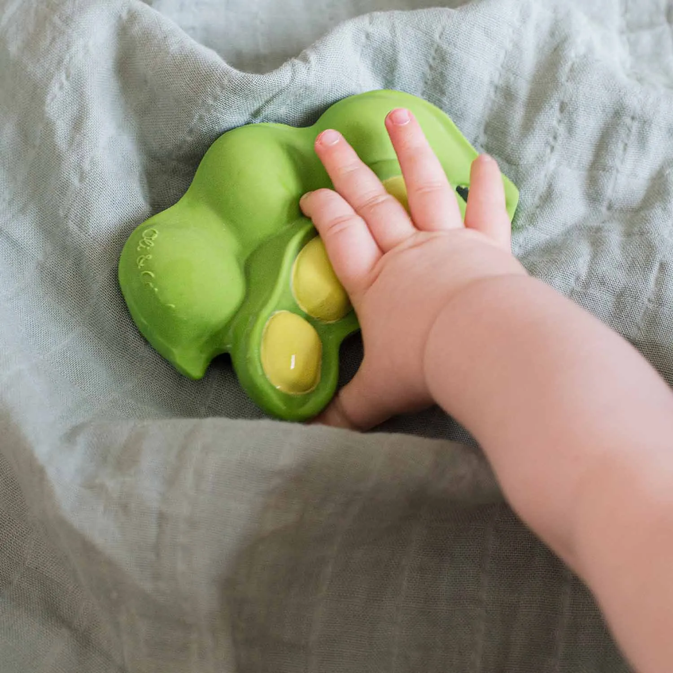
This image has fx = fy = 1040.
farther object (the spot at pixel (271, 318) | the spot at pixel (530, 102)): spot at pixel (530, 102)
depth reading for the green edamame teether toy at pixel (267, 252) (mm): 289
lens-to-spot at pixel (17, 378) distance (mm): 270
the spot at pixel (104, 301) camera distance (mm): 293
